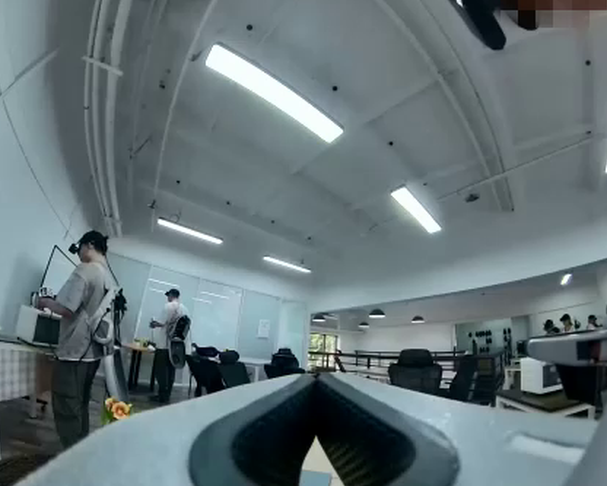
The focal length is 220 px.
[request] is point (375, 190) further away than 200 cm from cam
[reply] Yes
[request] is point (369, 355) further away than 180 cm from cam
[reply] Yes
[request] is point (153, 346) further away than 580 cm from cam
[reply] No
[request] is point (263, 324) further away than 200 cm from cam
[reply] Yes
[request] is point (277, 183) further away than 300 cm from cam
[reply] Yes
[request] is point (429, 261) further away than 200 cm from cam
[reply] Yes
